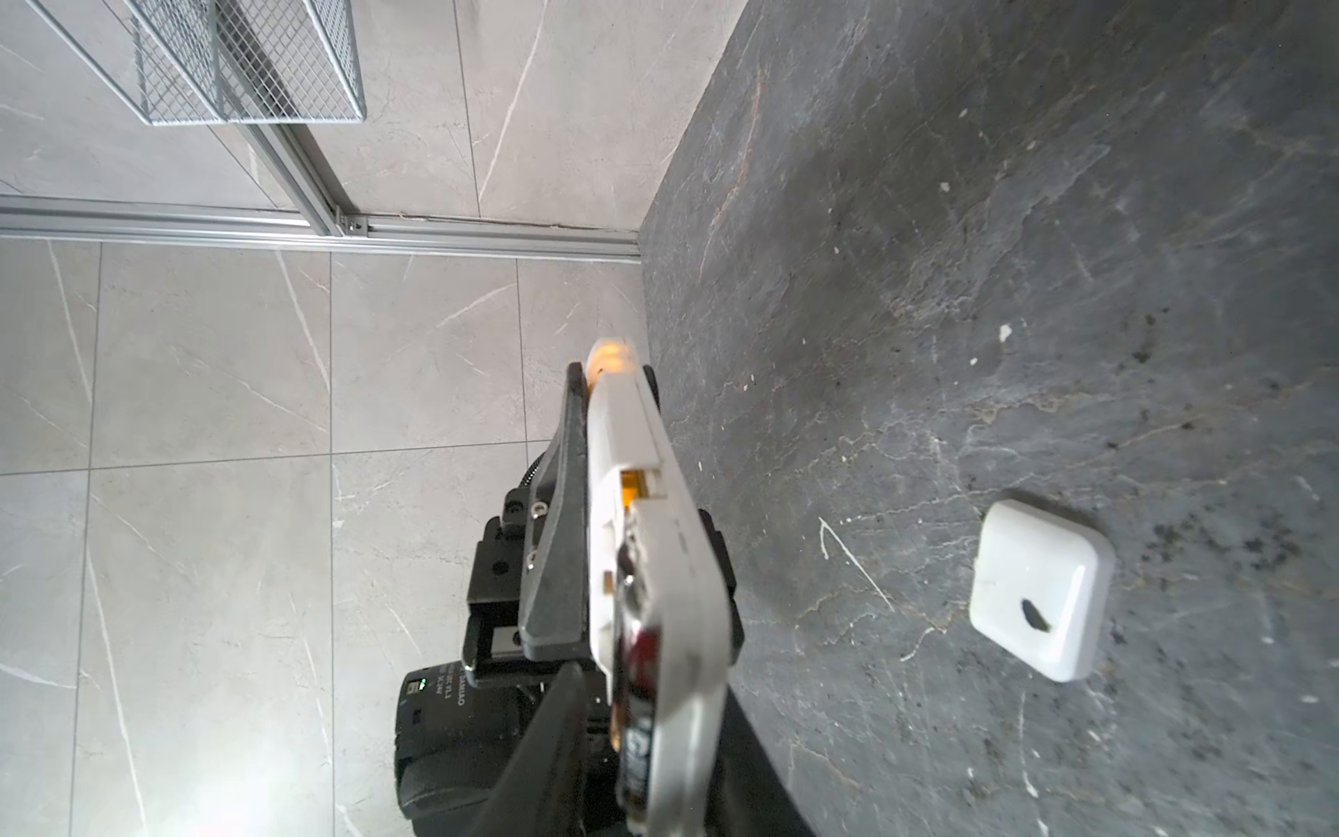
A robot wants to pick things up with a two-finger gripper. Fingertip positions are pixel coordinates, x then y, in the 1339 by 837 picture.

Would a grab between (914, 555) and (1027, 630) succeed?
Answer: No

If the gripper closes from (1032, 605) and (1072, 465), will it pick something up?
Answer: No

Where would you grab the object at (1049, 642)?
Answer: [[971, 550], [1138, 635]]

